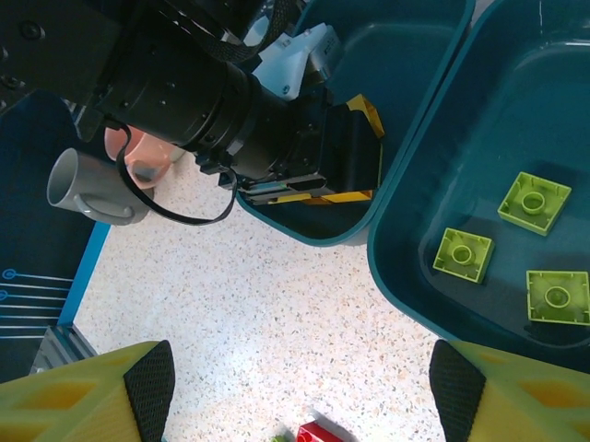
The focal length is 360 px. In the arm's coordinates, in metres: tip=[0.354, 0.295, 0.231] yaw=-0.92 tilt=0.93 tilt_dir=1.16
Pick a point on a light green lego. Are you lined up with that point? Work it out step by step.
Light green lego: at (533, 203)
Where the gripper would land if lowered vertically: (463, 347)
Offset right in the image ≈ 0.062 m
Offset up in the image ≈ 0.093 m
Image right, in the arm's axes = (cos(yaw), sin(yaw)) = (cos(-0.92), sin(-0.92)) = (0.606, -0.796)
Image up, in the arm's axes = (-sin(yaw), cos(yaw)) = (0.796, 0.606)
Move = offset right × image right + offset up × image up = 0.062 × (0.606, -0.796) + 0.093 × (0.796, 0.606) = (0.112, 0.007) m
Goal = tip + move = (0.354, 0.295) + (0.112, 0.007) = (0.466, 0.302) m
Distance to move = √(0.112² + 0.007²) = 0.112 m
Lined up (within 0.02 m)? 0.112 ≥ 0.02, so no
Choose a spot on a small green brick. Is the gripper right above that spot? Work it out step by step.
Small green brick: at (558, 296)
Where the gripper would land if lowered vertically: (463, 347)
Offset right in the image ≈ 0.062 m
Offset up in the image ≈ 0.029 m
Image right, in the arm's axes = (cos(yaw), sin(yaw)) = (cos(-0.92), sin(-0.92)) = (0.606, -0.796)
Image up, in the arm's axes = (-sin(yaw), cos(yaw)) = (0.796, 0.606)
Move = offset right × image right + offset up × image up = 0.062 × (0.606, -0.796) + 0.029 × (0.796, 0.606) = (0.061, -0.032) m
Goal = tip + move = (0.354, 0.295) + (0.061, -0.032) = (0.415, 0.263) m
Distance to move = √(0.061² + (-0.032)²) = 0.069 m
Lined up (within 0.02 m)? 0.069 ≥ 0.02, so no
